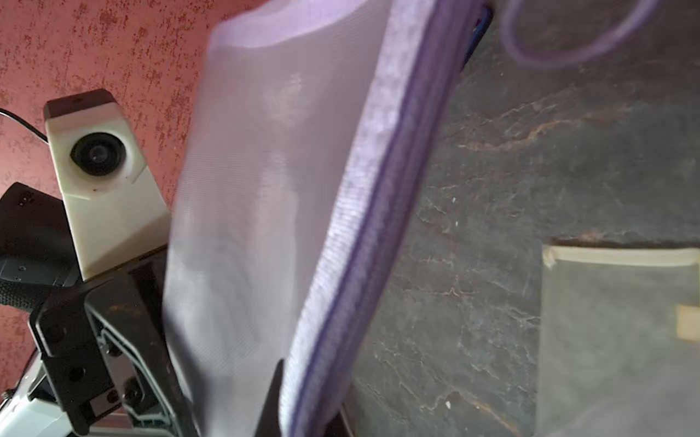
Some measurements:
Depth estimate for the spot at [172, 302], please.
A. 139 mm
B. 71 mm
A

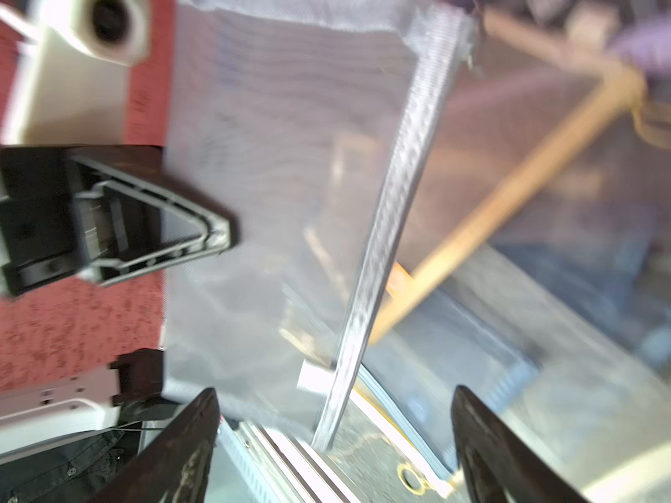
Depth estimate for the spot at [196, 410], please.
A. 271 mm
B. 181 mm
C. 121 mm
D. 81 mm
D

